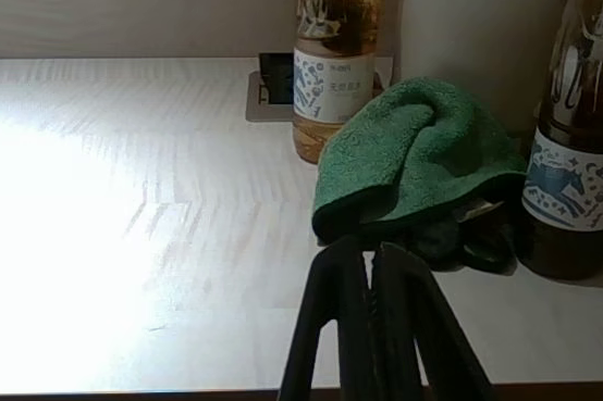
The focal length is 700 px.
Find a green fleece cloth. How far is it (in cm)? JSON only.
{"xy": [419, 155], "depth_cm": 47.8}
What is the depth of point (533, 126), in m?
0.524
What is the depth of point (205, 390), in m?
0.378
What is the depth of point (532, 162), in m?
0.433
